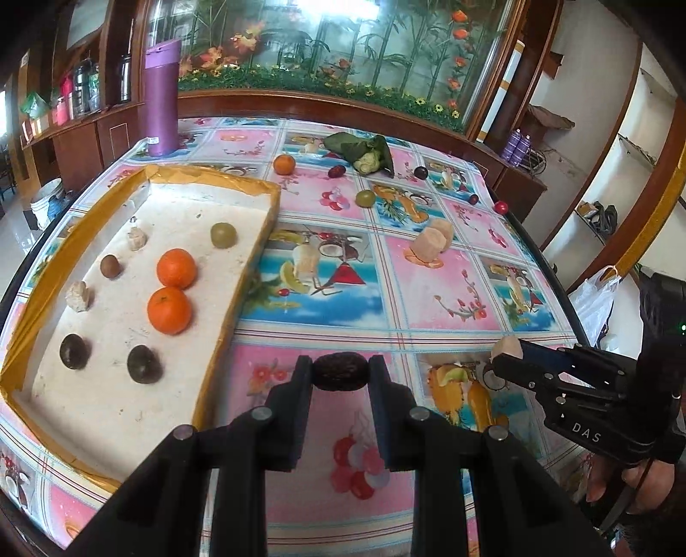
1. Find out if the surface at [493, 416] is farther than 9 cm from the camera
Yep
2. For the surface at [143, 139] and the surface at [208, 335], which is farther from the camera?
surface at [143, 139]
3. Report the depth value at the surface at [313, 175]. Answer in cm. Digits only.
36.5
